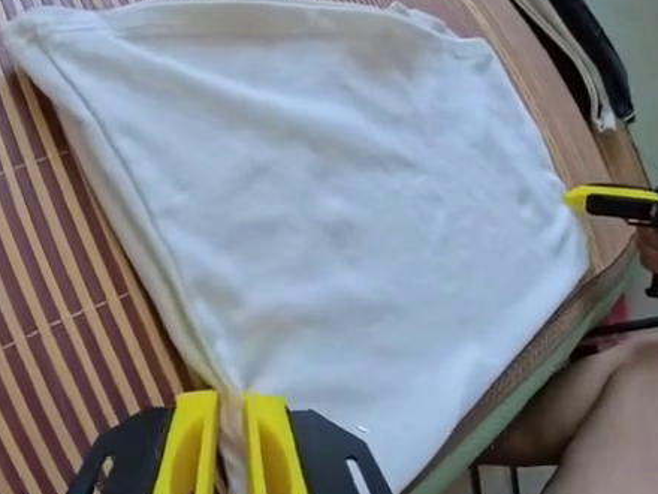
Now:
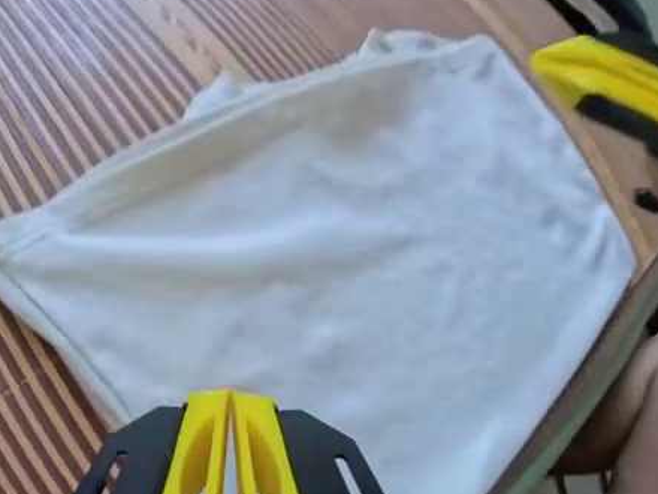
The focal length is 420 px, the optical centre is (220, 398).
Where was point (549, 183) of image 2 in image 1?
[525, 169]
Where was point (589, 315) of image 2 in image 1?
[550, 288]
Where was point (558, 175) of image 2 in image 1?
[533, 167]
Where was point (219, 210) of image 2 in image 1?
[256, 71]
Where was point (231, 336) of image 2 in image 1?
[254, 173]
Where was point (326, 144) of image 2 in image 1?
[351, 61]
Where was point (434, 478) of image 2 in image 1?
[422, 382]
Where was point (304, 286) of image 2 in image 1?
[323, 159]
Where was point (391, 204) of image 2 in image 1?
[398, 129]
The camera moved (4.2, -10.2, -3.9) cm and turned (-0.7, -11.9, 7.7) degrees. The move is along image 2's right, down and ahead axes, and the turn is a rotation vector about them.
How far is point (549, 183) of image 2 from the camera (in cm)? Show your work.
Same point in image 1: (525, 169)
Lens distortion: too large to triangulate
Estimated depth ≈ 35.4 cm
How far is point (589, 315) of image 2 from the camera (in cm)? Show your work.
Same point in image 1: (550, 288)
Lens distortion: too large to triangulate
Estimated depth ≈ 35.4 cm
